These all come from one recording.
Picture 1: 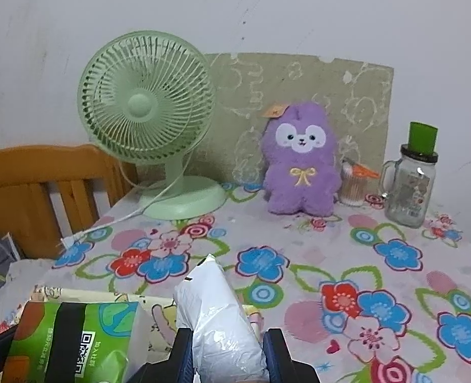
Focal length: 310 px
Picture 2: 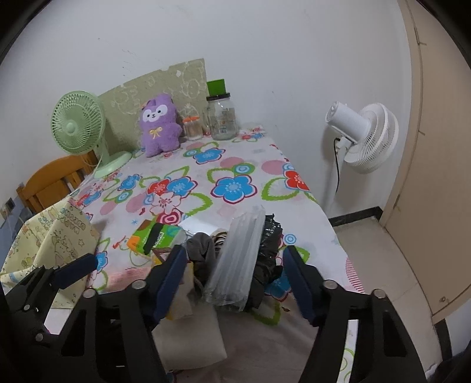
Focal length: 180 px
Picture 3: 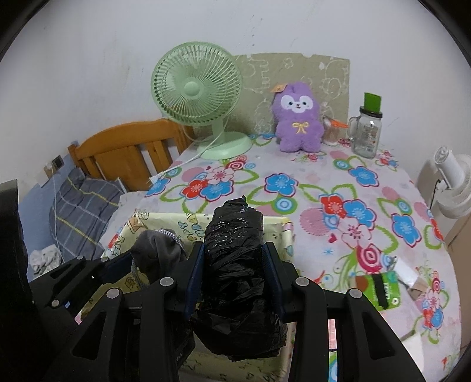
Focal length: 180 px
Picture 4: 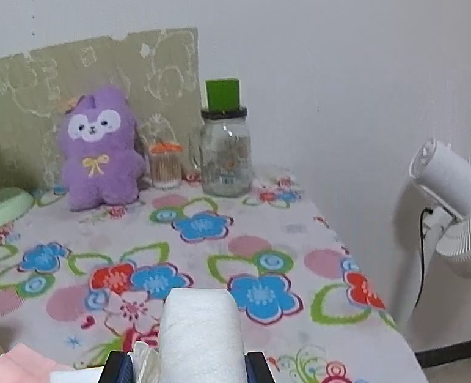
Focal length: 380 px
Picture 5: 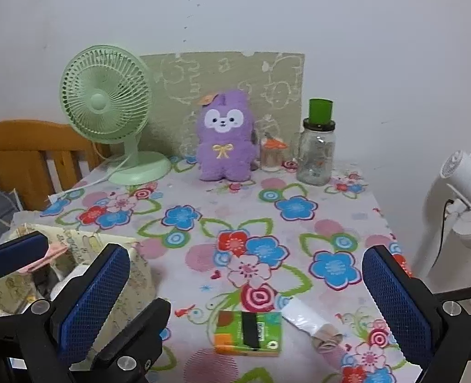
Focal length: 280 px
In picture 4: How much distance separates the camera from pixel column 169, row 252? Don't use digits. four hundred fifty-two millimetres
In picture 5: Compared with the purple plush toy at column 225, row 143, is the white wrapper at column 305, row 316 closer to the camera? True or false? true
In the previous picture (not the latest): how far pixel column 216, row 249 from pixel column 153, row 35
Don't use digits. four hundred twenty-four millimetres
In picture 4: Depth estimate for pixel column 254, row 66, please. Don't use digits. six hundred eighty-eight millimetres
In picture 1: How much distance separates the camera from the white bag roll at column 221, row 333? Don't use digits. one hundred three millimetres
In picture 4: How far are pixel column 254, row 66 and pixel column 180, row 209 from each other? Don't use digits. three hundred sixteen millimetres
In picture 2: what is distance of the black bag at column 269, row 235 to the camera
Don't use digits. one hundred eighty-seven millimetres
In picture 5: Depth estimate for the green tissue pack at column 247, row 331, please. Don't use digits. two hundred eighty-three millimetres
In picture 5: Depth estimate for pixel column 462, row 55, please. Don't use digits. five hundred twenty-seven millimetres
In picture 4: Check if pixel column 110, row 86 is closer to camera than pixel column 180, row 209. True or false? false
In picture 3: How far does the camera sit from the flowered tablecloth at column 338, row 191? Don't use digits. three hundred thirty-six millimetres
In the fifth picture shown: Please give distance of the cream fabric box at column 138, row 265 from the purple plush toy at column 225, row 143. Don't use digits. three hundred eighty-two millimetres
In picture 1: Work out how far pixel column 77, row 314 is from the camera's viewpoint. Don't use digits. one hundred twenty-nine millimetres
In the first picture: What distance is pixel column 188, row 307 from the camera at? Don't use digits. one hundred eighteen millimetres
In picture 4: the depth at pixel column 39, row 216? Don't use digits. five hundred seventy millimetres
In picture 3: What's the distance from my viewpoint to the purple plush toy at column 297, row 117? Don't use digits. four hundred forty-one millimetres
